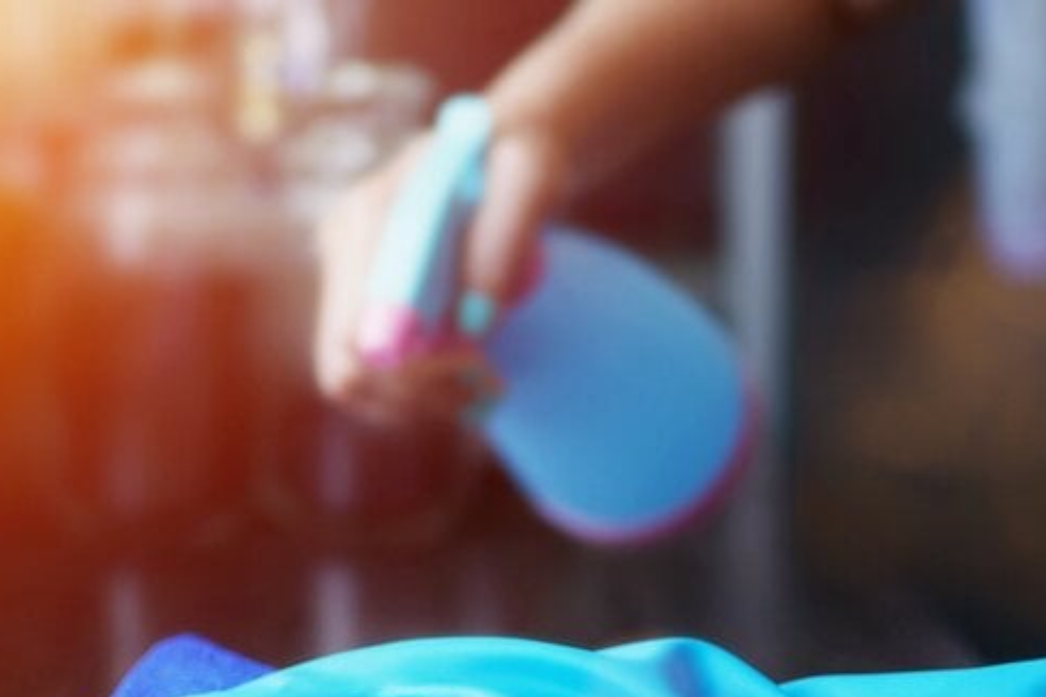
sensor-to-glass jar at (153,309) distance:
1.53 meters.
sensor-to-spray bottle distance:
1.10 meters.
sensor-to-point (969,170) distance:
1.42 meters.
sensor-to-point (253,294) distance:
1.52 meters.
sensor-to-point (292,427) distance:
1.52 meters.
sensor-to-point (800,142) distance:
1.53 meters.
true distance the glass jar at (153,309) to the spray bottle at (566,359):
0.48 meters.
